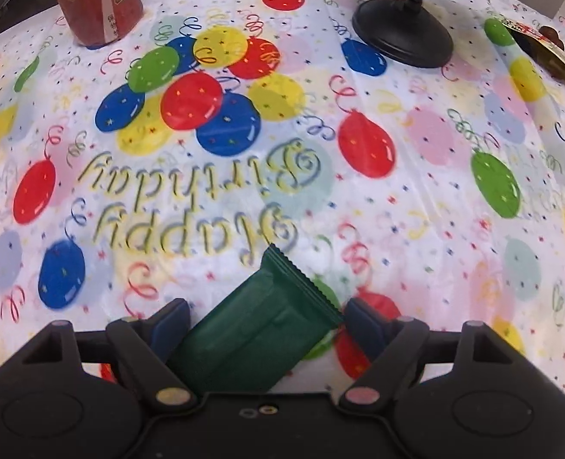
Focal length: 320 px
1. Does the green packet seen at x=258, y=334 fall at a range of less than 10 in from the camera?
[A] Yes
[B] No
[A] Yes
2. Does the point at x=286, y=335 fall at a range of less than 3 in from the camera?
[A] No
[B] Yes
[A] No
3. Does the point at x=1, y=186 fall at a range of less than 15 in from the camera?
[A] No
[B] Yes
[B] Yes
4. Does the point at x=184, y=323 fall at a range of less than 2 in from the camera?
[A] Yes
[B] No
[B] No
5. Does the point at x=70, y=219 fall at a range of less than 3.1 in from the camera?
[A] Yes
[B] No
[B] No
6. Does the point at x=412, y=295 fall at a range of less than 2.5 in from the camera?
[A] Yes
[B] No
[B] No
